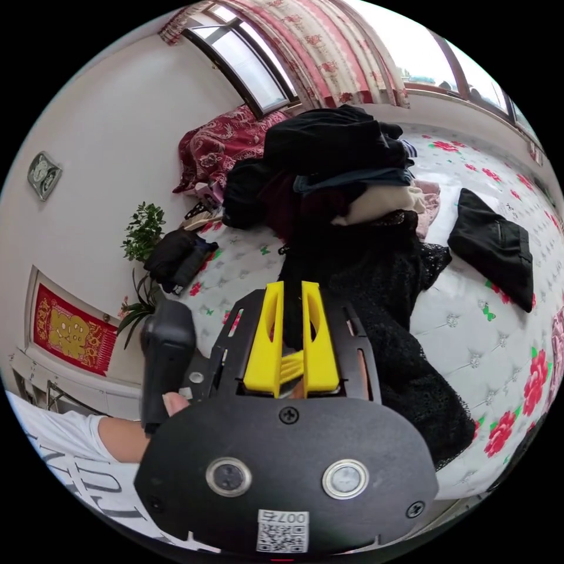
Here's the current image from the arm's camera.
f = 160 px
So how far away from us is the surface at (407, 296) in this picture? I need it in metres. 0.343 metres
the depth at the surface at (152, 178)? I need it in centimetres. 103.2 centimetres
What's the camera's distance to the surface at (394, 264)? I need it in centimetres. 39.7 centimetres
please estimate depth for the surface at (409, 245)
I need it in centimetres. 39.0 centimetres
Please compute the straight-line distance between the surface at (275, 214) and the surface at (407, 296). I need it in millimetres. 536 millimetres
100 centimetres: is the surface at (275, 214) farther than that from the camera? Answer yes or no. no
